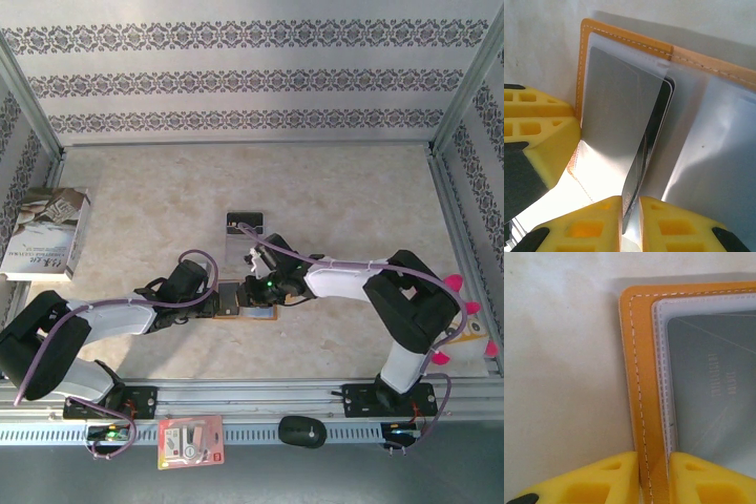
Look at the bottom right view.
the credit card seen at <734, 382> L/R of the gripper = right
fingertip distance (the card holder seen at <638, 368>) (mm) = 33
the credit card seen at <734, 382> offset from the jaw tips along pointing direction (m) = 0.020
